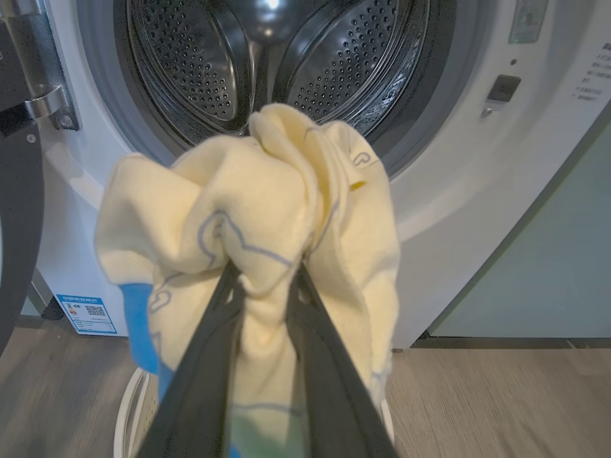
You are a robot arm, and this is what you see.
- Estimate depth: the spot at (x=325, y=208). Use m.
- 0.094 m
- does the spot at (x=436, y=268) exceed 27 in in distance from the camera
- no
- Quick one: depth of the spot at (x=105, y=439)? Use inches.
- 16.7 in
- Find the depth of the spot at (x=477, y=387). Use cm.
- 61.4 cm
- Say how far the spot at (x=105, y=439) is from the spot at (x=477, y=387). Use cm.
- 64.3 cm
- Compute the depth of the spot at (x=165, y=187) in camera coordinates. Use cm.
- 9.0 cm
